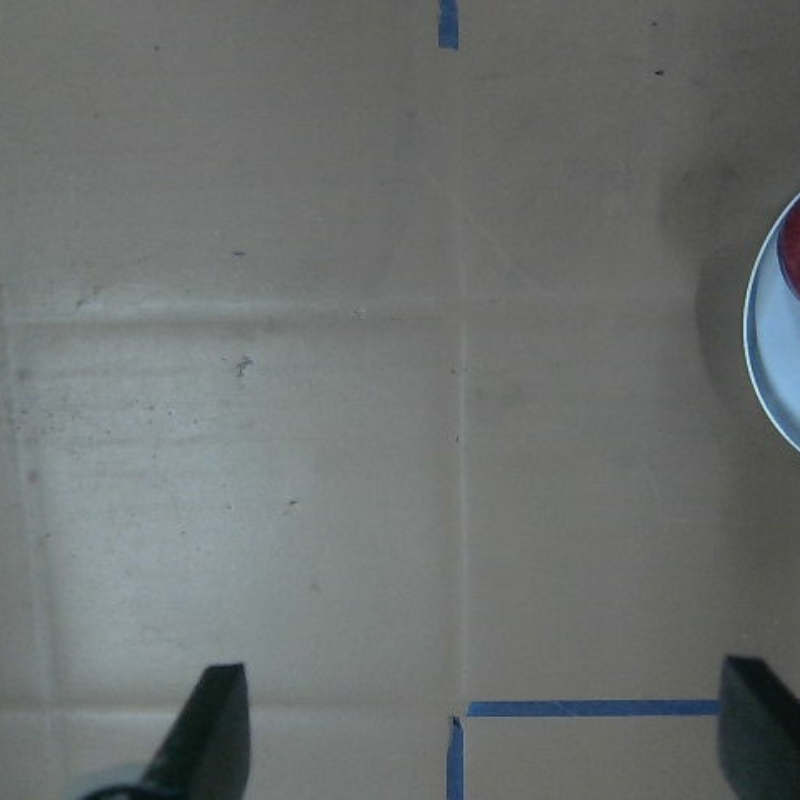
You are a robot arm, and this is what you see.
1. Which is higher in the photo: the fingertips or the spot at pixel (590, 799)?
the fingertips
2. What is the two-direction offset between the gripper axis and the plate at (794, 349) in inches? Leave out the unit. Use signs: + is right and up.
(7.1, 2.4)
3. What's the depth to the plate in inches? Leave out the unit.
15.9
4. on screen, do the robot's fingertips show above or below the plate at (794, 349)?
below
